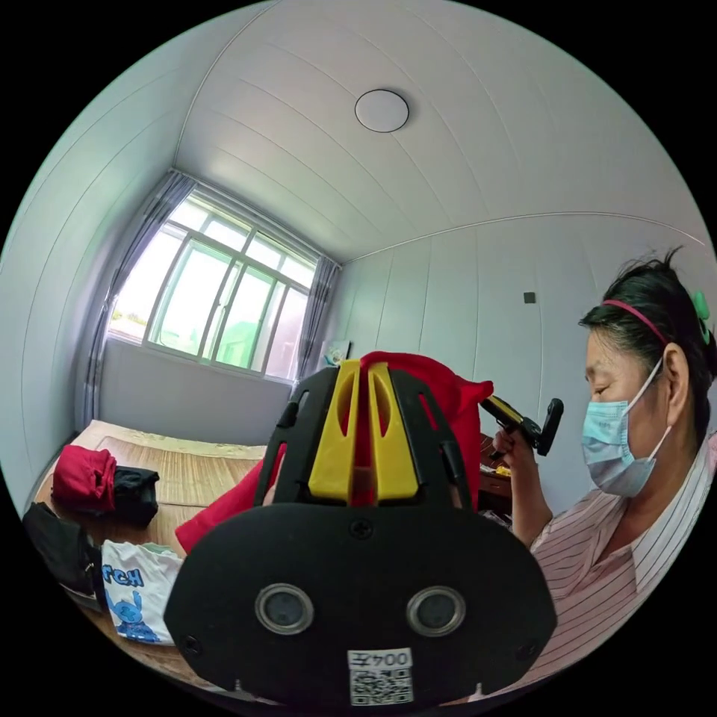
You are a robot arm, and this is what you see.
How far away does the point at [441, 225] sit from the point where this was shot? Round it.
1.99 m
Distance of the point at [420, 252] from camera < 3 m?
yep
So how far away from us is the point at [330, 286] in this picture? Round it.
3.04 m
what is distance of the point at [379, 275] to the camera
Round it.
2.62 m
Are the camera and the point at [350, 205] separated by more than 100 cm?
yep
